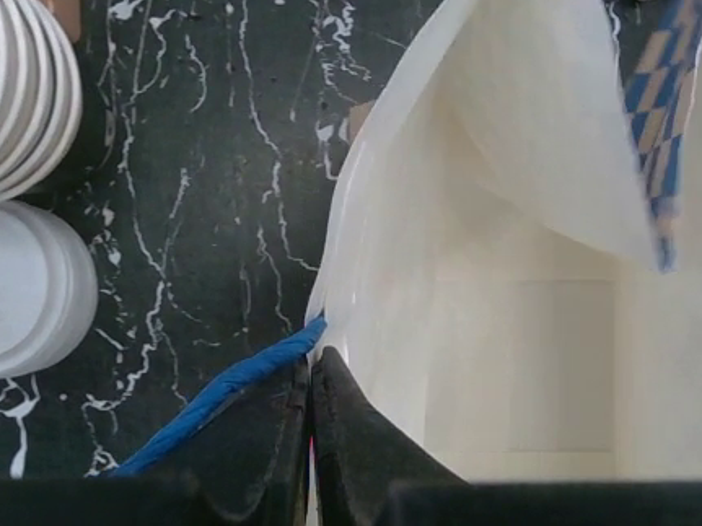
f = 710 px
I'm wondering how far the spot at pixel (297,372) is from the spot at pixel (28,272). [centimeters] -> Roughly 25.5 cm.
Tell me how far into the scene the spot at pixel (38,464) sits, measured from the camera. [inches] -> Roughly 14.8 in.
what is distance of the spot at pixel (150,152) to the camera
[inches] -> Roughly 14.7 in.
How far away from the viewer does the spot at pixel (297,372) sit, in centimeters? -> Roughly 12.2 cm.
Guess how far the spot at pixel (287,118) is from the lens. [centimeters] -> Roughly 37.8 cm.
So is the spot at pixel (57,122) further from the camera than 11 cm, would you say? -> Yes.
